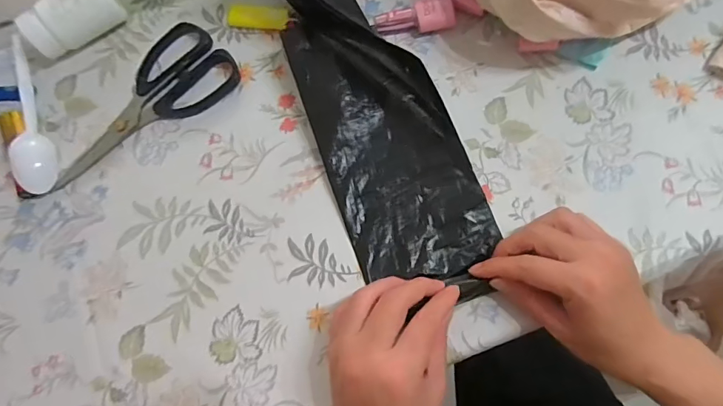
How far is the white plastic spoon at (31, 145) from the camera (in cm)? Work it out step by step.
Edge pixels: (12, 36), (50, 191)
True span parallel to the image plane ≈ 13.9 cm
Span in pixels = √((50 - 12)² + (191 - 36)²) = 160 px
Focal length ≈ 440 px
Distance = focal length · true span / span in pixels = 440 · 13.9 / 160 = 38.2 cm
